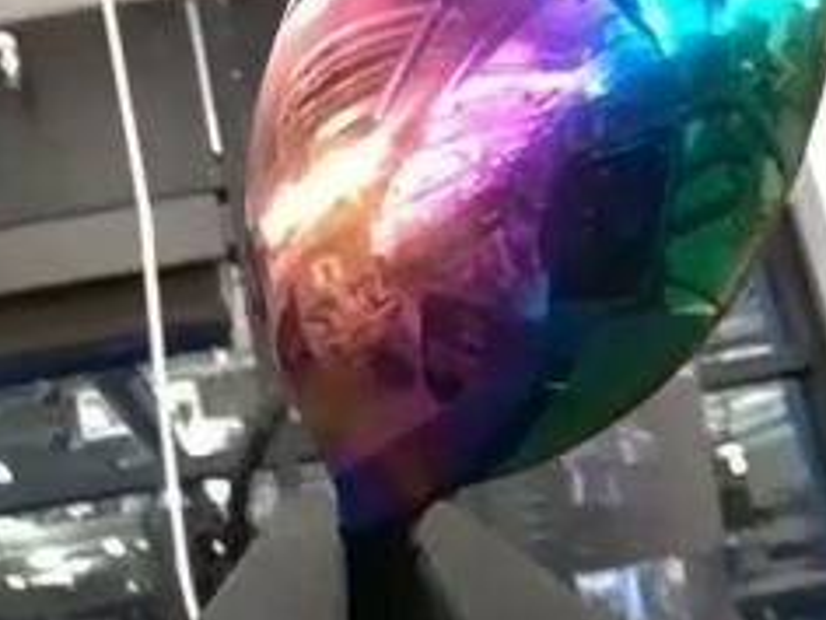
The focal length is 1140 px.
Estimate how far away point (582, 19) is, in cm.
8.1
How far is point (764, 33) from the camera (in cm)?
8.0
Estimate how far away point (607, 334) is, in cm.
8.7
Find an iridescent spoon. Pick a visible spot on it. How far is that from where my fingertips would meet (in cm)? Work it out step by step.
Where the fingertips would meet: pixel (360, 538), depth: about 11.0 cm
Iridescent spoon: pixel (561, 33), depth: about 8.2 cm
Forward = object depth - fingertip depth = 8.2 - 11.0 = -2.8 cm
Right of the fingertips: about 1.2 cm
Down from the fingertips: about -4.1 cm
Straight-line distance = sqrt(forward^2 + right^2 + down^2) = sqrt((-2.8)^2 + 1.2^2 + (-4.1)^2) = 5.1 cm
